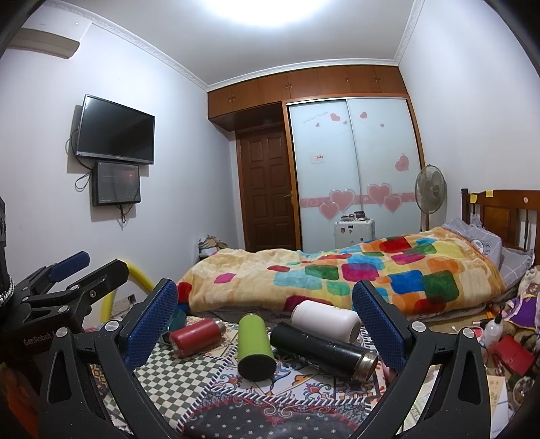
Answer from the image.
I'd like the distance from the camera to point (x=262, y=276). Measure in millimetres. 808
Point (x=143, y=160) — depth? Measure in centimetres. 140.0
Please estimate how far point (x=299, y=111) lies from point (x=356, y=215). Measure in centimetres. 135.7
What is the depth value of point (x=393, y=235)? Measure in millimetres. 1980
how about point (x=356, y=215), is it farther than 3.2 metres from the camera No.
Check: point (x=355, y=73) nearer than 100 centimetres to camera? No.
